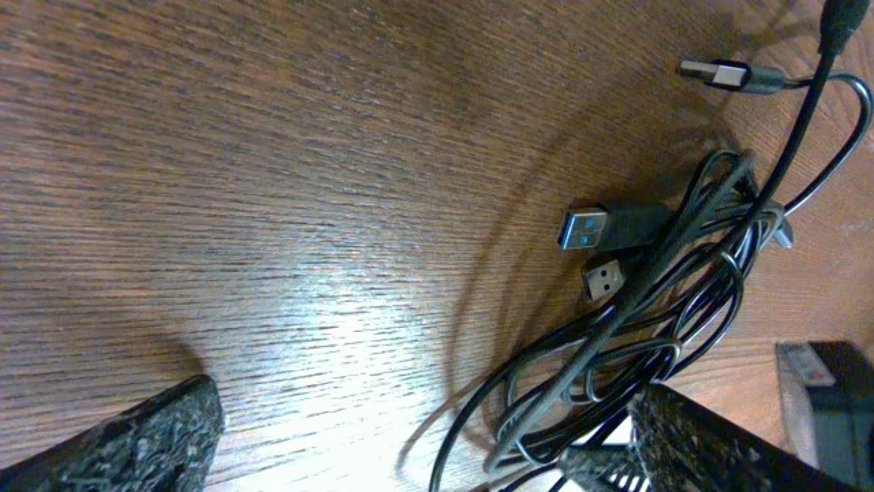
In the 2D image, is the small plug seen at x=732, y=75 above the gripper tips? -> Yes.
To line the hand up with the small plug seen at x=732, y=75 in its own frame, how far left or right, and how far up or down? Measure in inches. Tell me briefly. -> Move the gripper 3.8 inches right and 2.3 inches up.
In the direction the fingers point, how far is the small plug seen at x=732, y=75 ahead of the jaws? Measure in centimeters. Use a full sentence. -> The axial distance from the jaws to the small plug seen at x=732, y=75 is 8.1 centimeters.
